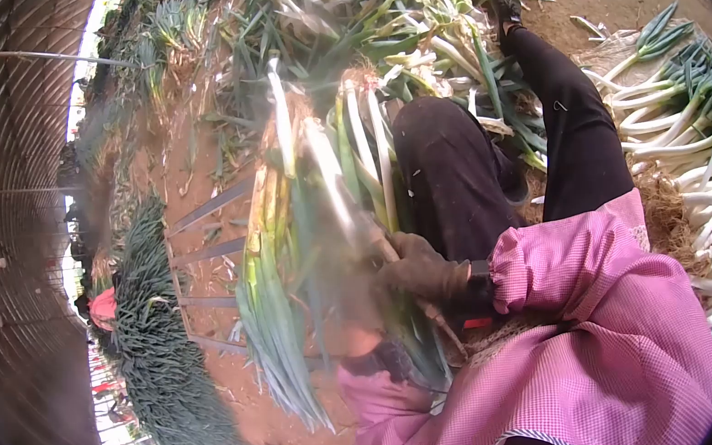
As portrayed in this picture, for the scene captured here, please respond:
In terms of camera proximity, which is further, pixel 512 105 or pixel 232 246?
pixel 232 246

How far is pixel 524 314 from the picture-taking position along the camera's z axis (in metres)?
0.290

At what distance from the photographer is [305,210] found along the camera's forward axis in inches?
23.84

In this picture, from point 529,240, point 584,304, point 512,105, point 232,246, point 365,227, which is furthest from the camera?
point 232,246

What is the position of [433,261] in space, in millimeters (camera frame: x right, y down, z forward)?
(96, 49, 336)

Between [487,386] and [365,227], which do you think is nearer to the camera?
[487,386]

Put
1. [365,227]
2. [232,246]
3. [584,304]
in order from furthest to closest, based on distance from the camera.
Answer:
[232,246] > [365,227] > [584,304]

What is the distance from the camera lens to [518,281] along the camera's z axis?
10.58 inches

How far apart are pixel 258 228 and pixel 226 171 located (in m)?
0.846

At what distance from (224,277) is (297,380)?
3.231 ft

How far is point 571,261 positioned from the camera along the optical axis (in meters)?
0.243

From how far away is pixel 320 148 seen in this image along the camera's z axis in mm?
515

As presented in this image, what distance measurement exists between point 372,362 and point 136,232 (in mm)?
2064

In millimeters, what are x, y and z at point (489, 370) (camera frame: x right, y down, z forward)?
(142, 158, 243)

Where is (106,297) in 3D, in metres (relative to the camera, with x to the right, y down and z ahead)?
(-2.291, 0.741, 1.746)

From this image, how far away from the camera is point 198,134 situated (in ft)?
4.589

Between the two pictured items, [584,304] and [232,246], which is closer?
[584,304]

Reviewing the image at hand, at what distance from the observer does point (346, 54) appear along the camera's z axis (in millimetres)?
751

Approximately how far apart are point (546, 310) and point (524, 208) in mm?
517

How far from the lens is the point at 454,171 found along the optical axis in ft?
1.218

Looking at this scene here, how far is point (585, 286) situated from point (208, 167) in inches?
63.08

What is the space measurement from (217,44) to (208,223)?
109.5 centimetres

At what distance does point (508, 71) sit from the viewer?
0.607 m
